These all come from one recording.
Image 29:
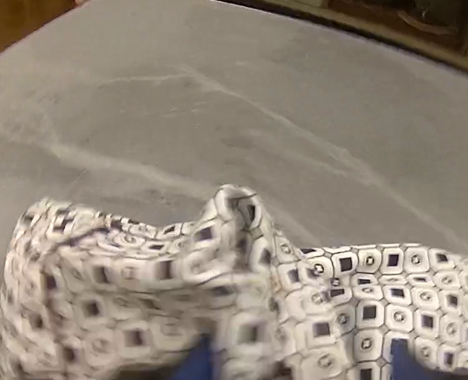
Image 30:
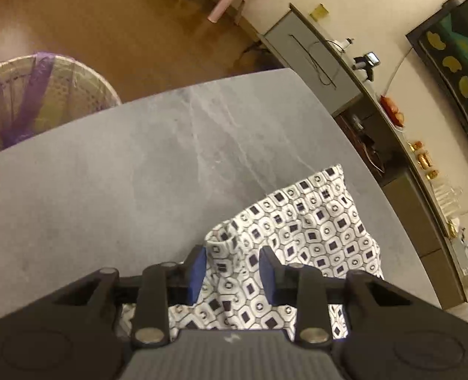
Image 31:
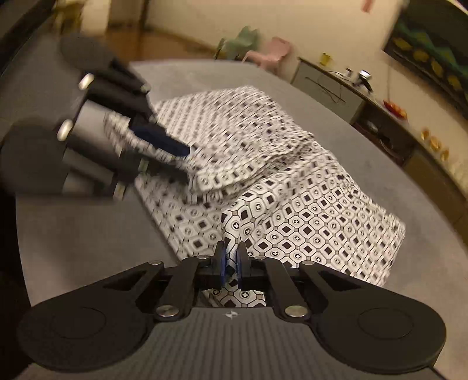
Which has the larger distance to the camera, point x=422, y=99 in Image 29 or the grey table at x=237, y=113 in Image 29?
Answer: Ranking point x=422, y=99 in Image 29 and the grey table at x=237, y=113 in Image 29 by depth, the farther comes out as point x=422, y=99 in Image 29.
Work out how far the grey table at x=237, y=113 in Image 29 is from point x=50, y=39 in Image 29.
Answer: The actual distance between the grey table at x=237, y=113 in Image 29 and point x=50, y=39 in Image 29 is close to 234 millimetres.
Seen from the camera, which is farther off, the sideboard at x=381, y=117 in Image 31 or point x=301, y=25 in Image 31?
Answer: Of the pair the sideboard at x=381, y=117 in Image 31 and point x=301, y=25 in Image 31, the one farther out is point x=301, y=25 in Image 31.
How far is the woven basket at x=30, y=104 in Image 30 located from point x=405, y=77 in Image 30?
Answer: Going straight from the woven basket at x=30, y=104 in Image 30 to point x=405, y=77 in Image 30 covers 1914 millimetres.
